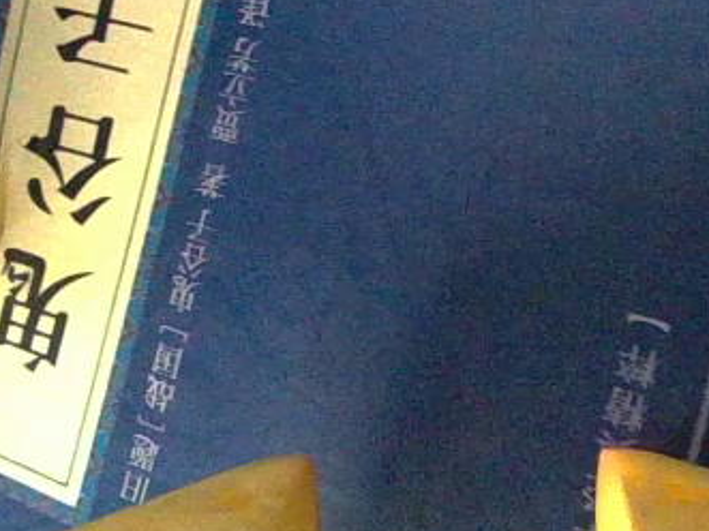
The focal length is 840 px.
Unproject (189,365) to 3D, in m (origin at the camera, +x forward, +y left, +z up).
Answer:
(0.115, 0.021, -0.013)

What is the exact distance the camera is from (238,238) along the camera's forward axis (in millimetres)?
111

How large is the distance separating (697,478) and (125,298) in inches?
3.01

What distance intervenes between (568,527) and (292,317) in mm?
42

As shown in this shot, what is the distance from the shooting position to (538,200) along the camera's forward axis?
0.095 meters

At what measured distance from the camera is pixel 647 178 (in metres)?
0.089

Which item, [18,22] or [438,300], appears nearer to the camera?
[438,300]

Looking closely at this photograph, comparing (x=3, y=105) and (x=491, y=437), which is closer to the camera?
(x=491, y=437)

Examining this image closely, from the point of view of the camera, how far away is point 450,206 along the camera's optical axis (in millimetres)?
99

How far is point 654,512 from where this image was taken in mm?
75

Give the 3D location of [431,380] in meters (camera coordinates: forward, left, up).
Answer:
(0.101, -0.009, -0.014)

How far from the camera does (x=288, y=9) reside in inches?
4.18

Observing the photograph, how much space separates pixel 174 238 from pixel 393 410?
0.037 metres

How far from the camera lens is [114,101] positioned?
0.386 feet

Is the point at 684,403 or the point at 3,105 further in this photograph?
the point at 3,105

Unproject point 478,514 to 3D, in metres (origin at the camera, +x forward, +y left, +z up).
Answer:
(0.100, -0.015, -0.029)

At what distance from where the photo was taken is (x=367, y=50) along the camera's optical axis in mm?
102

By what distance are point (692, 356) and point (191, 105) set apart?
0.070 m

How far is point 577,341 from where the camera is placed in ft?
0.308

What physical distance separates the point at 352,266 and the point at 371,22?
0.099 ft

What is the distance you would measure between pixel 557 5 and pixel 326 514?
6.8 centimetres
